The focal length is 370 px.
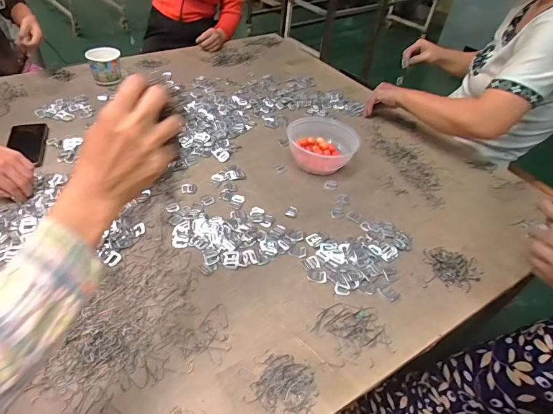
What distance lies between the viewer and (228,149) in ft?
2.95

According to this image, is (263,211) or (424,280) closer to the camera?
(424,280)

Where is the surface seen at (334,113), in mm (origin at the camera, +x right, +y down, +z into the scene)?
(165, -272, 1090)

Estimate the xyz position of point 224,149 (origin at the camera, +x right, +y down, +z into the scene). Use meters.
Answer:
(-0.127, -0.139, 0.891)

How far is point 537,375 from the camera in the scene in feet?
2.38

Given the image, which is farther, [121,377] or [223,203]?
[223,203]

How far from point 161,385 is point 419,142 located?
852 mm

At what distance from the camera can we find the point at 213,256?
2.153 feet

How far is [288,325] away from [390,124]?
0.69 meters

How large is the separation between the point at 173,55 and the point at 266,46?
0.36 meters

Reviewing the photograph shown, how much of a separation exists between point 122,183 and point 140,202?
435mm

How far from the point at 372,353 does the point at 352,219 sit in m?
0.29

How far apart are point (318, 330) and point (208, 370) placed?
174 millimetres

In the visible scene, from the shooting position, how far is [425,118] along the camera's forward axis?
974mm

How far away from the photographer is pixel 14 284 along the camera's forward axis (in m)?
0.27

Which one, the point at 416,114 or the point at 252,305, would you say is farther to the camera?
the point at 416,114

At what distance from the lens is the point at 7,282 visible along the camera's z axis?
0.27m

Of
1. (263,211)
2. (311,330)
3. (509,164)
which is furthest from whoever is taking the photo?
(509,164)

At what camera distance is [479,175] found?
0.94 metres

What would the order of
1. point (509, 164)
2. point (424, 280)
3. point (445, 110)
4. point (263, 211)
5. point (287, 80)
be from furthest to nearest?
point (287, 80) > point (509, 164) > point (445, 110) > point (263, 211) > point (424, 280)

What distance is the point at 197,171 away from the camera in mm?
831

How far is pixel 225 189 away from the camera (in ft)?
2.61

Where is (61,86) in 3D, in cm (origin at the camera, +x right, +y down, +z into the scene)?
(-63.5, -35.7, 106.2)
